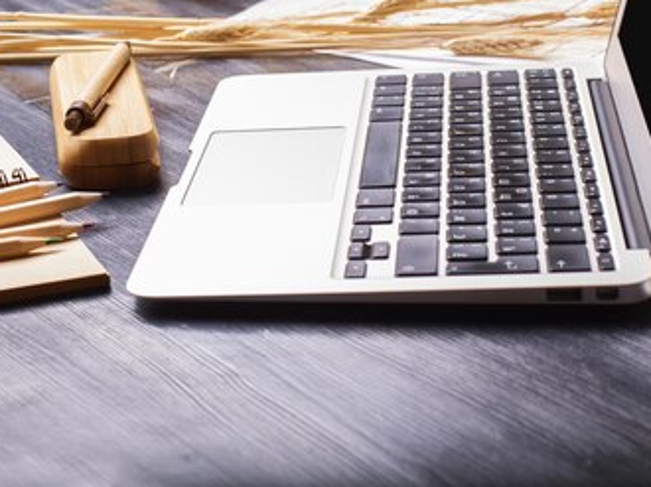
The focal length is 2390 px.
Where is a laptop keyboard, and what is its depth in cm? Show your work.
Location: (478, 178)
Edge pixels: (360, 180), (596, 176)
Apparent size = sqrt((596 - 360)**2 + (180 - 176)**2) = 236 px
True size ~ 9.5 cm
Distance from the camera = focal length * true size / apparent size = 2390 * 9.5 / 236 = 96.2 cm
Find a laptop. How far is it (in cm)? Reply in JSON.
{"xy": [507, 131], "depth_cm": 101.8}
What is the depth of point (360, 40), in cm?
121.2
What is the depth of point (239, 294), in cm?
89.9
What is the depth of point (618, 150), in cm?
98.0
